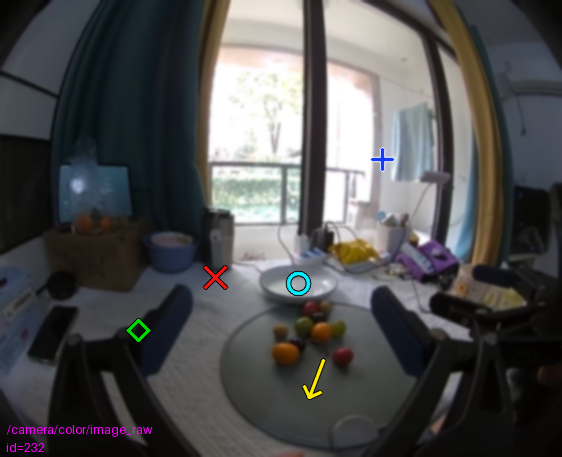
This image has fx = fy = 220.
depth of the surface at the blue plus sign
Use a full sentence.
Seen from the camera, the surface at the blue plus sign lies at a depth of 2.187 metres.
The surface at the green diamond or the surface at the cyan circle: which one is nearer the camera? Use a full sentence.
Looking at the surface at the green diamond and the surface at the cyan circle, what sits nearer the lens is the surface at the green diamond.
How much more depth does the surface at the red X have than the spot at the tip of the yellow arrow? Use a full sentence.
Subtracting the depth of the spot at the tip of the yellow arrow from that of the surface at the red X gives 0.326 metres.
